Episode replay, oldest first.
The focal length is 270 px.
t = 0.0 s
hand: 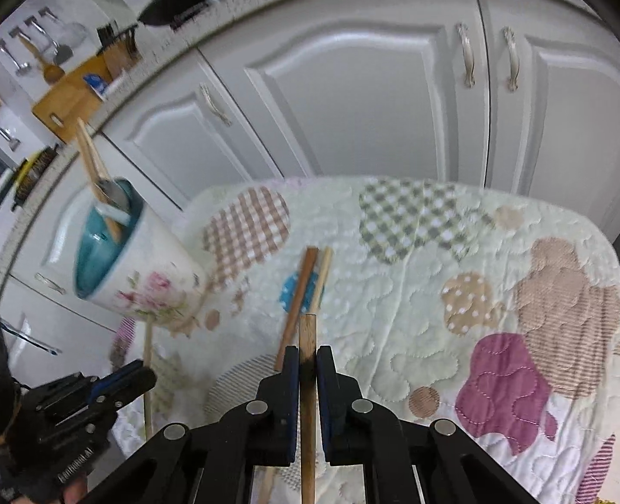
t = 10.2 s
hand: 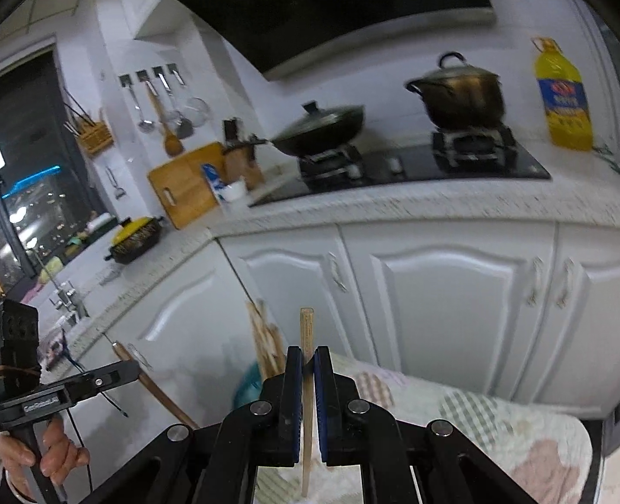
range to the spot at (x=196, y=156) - 105.3cm.
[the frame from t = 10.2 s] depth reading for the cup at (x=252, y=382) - 35.9cm.
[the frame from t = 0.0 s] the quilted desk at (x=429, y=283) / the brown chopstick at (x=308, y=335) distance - 11.5cm.
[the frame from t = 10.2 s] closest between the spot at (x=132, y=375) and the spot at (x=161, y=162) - The spot at (x=132, y=375).
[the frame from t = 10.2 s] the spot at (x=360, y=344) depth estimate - 75.2cm.
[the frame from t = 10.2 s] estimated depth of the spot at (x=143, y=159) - 92.5cm.
